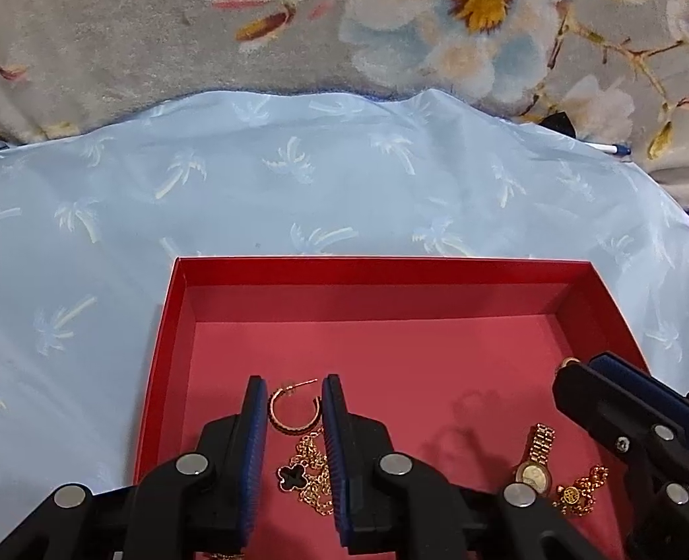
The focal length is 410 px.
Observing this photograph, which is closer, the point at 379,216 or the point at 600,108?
the point at 379,216

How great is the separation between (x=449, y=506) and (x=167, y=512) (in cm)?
5.1

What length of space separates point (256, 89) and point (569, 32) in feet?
1.087

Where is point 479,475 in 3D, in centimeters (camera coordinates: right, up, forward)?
(6.8, -9.4, 17.4)

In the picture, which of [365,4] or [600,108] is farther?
[600,108]

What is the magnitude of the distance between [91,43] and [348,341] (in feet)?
1.116

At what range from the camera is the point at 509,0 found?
29.0cm

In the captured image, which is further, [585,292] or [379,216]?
[379,216]

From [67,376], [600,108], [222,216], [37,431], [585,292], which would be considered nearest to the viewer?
[37,431]

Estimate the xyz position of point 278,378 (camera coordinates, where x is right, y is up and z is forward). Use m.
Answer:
(-0.032, -0.050, 0.199)

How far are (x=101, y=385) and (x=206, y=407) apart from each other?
59 millimetres

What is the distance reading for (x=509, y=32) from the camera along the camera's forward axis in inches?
12.62

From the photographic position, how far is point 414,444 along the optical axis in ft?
0.601

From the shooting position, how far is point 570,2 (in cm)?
28.3

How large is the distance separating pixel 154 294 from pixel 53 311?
0.218 ft

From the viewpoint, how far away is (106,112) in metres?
0.335

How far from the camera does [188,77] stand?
330 millimetres

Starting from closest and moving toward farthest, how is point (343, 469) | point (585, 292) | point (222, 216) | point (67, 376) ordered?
point (343, 469) → point (67, 376) → point (585, 292) → point (222, 216)

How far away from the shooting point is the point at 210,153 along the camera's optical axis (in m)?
0.303

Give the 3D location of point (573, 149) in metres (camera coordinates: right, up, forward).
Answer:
(0.248, 0.136, 0.369)

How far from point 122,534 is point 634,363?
0.235m

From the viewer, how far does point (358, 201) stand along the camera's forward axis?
0.939ft

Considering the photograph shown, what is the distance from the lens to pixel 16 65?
0.254 metres
